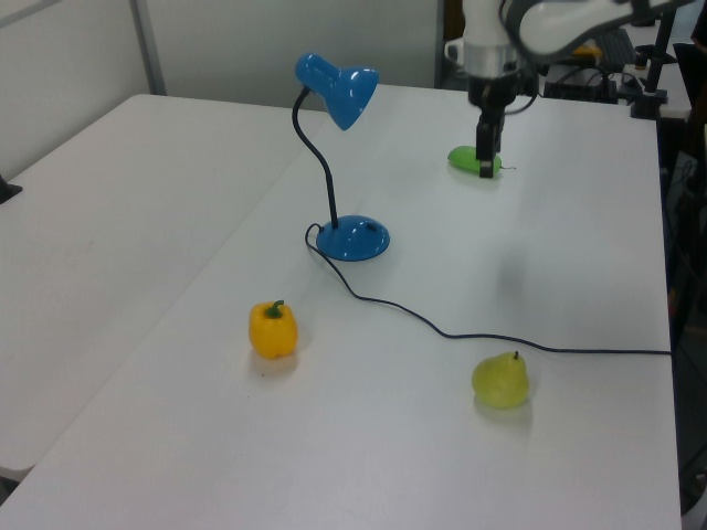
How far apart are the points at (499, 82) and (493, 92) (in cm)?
1.7
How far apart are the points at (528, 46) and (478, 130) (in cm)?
18.1
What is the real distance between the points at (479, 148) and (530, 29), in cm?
22.9
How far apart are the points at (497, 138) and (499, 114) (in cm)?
4.8
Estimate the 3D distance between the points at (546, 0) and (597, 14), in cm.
6.5
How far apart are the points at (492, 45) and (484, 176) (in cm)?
21.2
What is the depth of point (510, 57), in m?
0.987
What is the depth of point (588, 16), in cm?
83.4
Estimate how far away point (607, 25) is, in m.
0.839
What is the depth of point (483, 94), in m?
1.028
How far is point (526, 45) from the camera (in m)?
0.872
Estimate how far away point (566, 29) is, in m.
0.844
